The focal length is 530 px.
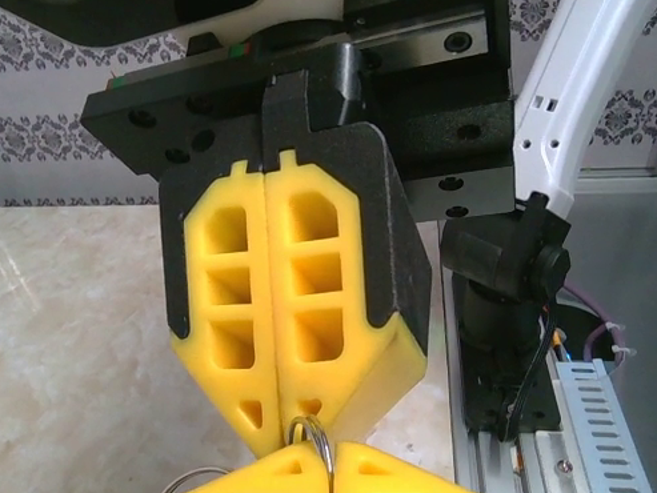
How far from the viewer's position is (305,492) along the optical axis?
7.0 cm

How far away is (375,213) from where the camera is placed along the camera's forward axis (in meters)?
0.100

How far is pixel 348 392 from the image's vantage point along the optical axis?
9.8 cm

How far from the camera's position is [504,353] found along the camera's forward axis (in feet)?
1.403

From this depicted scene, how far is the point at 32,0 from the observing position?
0.091 metres

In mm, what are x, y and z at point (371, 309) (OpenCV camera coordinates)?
(8, 12, 98)

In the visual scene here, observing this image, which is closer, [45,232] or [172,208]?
[172,208]

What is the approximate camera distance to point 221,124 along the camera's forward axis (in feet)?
0.387

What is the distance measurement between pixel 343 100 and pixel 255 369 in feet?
0.186

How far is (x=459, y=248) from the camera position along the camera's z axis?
1.269ft

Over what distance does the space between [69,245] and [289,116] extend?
640 mm

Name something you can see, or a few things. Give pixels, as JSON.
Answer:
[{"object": "keyring", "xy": [325, 448]}]

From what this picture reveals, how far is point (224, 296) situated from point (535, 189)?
297mm

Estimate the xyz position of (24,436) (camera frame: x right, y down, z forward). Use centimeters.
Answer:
(-25.3, 15.8, 42.4)

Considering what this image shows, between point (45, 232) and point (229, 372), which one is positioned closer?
point (229, 372)

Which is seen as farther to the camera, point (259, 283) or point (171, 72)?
point (171, 72)

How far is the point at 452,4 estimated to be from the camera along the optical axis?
11.1 centimetres

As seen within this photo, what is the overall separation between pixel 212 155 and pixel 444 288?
42.7 cm
